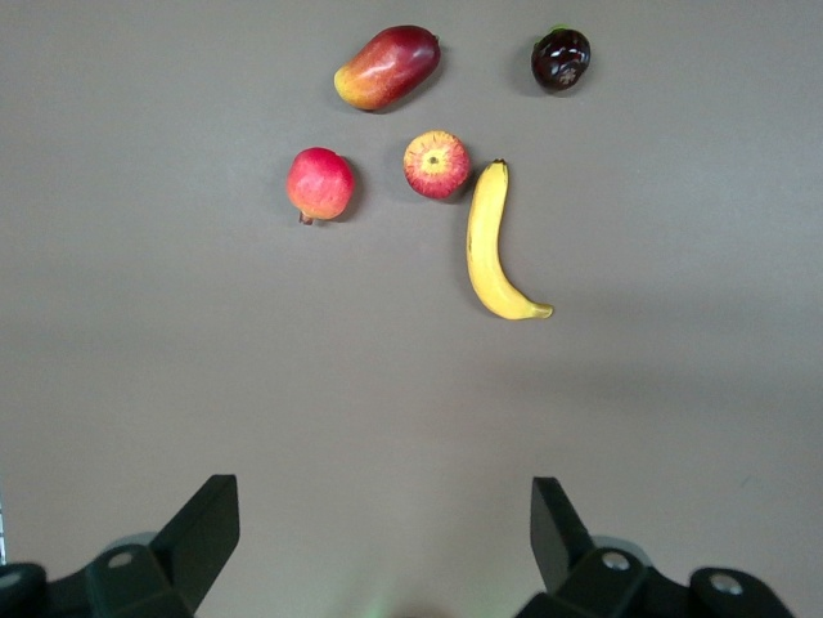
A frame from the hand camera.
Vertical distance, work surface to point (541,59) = 46 millimeters.
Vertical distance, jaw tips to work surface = 466 millimeters.
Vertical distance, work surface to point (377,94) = 44 millimeters.
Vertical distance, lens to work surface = 615 millimeters.
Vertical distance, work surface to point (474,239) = 39 millimeters.
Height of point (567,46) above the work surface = 52 millimeters.
